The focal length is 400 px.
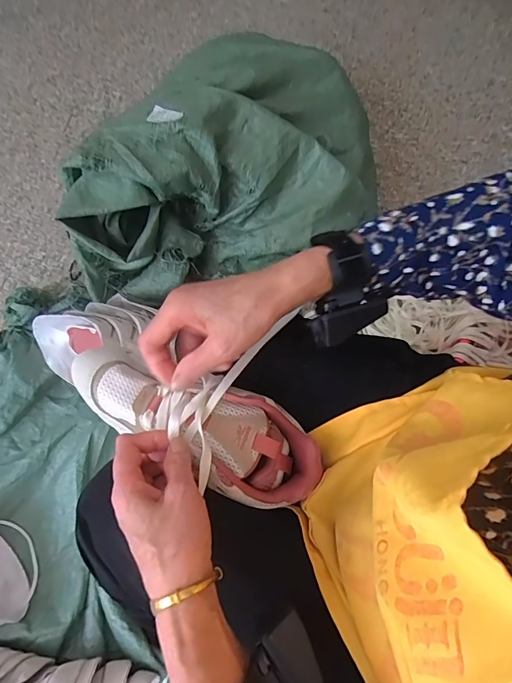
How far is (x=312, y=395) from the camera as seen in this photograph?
0.407 meters

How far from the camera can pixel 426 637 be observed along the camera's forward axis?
0.220 m

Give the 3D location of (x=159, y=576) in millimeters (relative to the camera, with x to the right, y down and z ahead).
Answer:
(-62, 151, 258)

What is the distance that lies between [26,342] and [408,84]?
109.4 centimetres

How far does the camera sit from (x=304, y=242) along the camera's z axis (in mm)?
820

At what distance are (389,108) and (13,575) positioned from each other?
1292mm

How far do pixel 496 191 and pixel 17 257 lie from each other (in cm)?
97.6

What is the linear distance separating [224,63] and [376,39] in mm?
504

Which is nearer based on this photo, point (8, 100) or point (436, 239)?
point (436, 239)

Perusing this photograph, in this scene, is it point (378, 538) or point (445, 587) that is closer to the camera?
point (445, 587)

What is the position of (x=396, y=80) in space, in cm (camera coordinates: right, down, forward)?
(35.6, -66.2, 102.2)

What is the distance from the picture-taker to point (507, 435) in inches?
7.31

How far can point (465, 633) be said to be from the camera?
206 millimetres

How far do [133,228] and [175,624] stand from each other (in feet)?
2.346

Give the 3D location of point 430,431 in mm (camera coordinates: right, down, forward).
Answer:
(122, 63, 281)

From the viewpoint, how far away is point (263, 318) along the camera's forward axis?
314 mm

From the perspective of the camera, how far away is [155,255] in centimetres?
81.3

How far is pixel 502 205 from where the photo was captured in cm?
31.3

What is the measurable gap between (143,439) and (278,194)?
0.641 metres

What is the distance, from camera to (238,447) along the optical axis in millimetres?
356

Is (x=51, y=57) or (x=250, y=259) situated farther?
(x=51, y=57)

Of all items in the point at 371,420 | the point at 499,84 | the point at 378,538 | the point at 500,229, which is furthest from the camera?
the point at 499,84

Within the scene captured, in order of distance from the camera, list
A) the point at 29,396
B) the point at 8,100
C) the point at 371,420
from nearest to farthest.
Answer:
the point at 371,420, the point at 29,396, the point at 8,100
